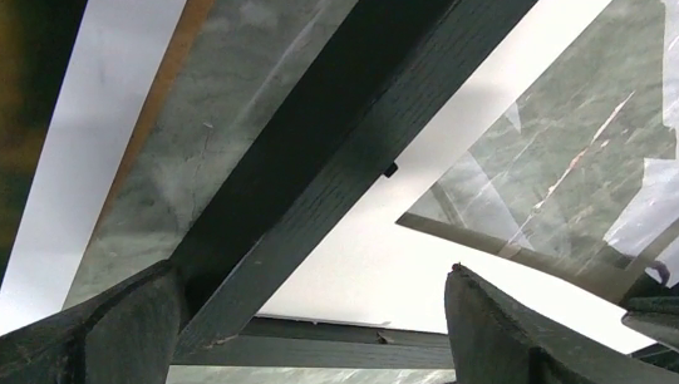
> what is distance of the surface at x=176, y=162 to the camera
139 mm.
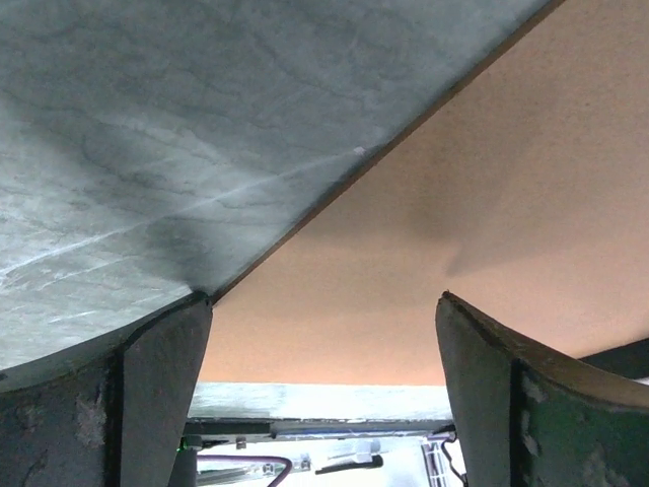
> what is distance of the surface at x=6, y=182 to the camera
89 mm.
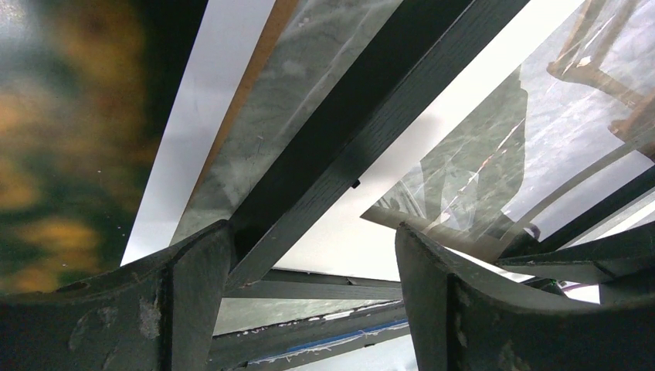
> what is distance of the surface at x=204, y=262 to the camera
113 mm.
